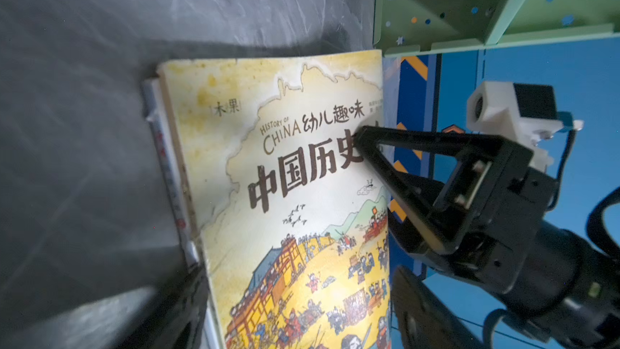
Please estimate the fingertips' distance from the yellow picture book located at (287, 198). I need it in cm. Leave out the unit.
4.3
